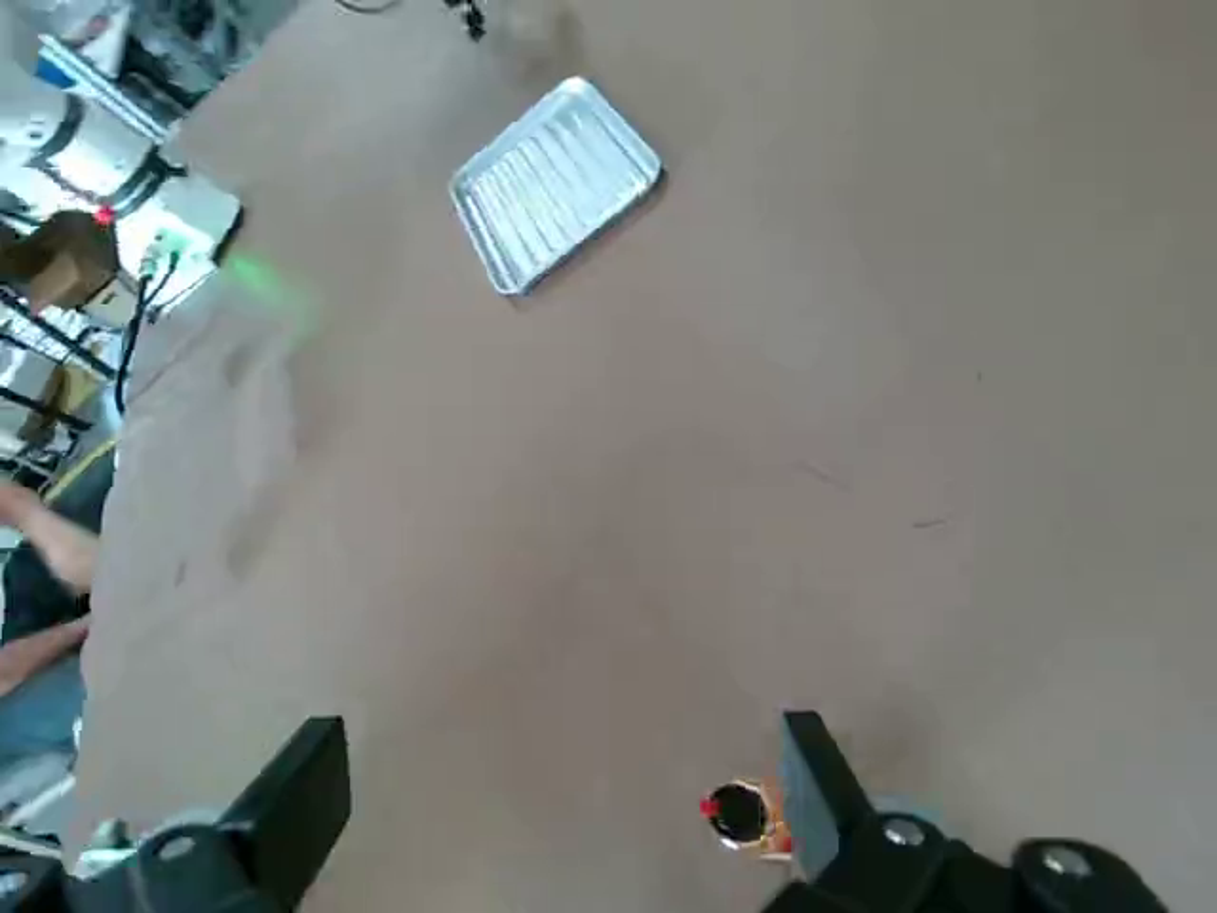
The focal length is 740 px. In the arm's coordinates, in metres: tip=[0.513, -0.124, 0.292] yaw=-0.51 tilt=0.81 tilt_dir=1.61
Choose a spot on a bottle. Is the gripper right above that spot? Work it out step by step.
Bottle: at (740, 815)
Going straight down, the gripper lands at: (874, 823)
Offset right in the image ≈ -0.037 m
Offset up in the image ≈ -0.001 m
Image right, in the arm's axes = (cos(yaw), sin(yaw)) = (cos(-0.51), sin(-0.51)) = (0.873, -0.488)
Image up, in the arm's axes = (-sin(yaw), cos(yaw)) = (0.488, 0.873)
Move = offset right × image right + offset up × image up = -0.037 × (0.873, -0.488) + (-0.001) × (0.488, 0.873) = (-0.033, 0.017) m
Target = tip + move = (0.513, -0.124) + (-0.033, 0.017) = (0.480, -0.107) m
Length of the move = √((-0.033)² + 0.017²) = 0.037 m
Lined up (within 0.02 m)? 0.037 ≥ 0.02, so no
